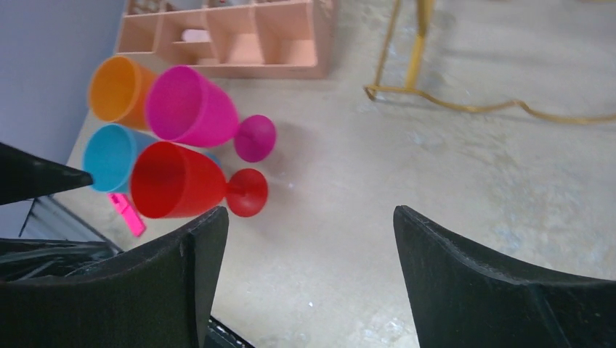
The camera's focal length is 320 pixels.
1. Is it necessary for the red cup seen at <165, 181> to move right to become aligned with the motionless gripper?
Yes
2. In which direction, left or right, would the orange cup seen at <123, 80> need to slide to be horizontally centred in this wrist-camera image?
right
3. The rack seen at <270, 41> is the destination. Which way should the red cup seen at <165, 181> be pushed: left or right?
right
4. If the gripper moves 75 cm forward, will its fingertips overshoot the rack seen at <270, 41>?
Yes
